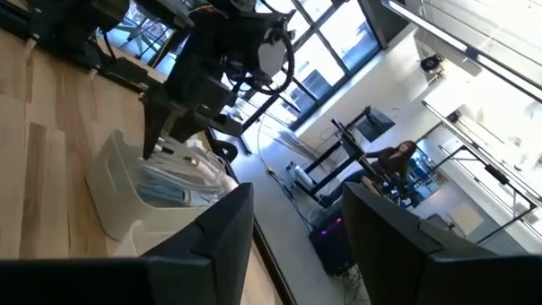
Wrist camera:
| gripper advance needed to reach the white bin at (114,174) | 24.1 centimeters |
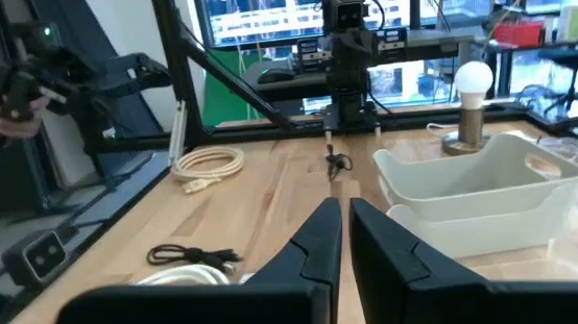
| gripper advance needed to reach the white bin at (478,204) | 19.1 centimeters |
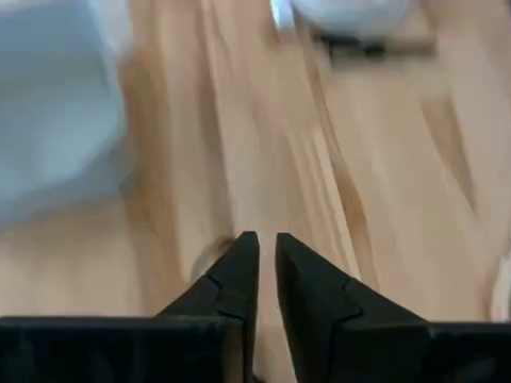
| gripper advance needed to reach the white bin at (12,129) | 19.8 centimeters |
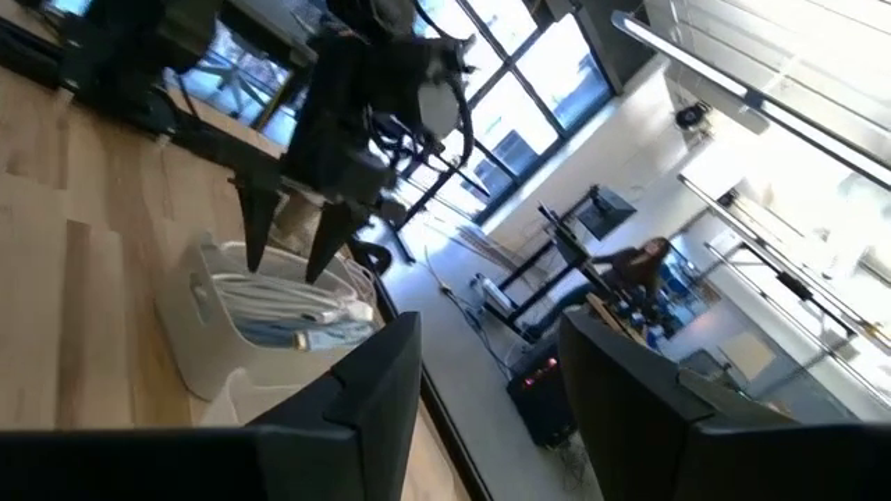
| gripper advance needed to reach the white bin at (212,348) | 21.2 centimeters |
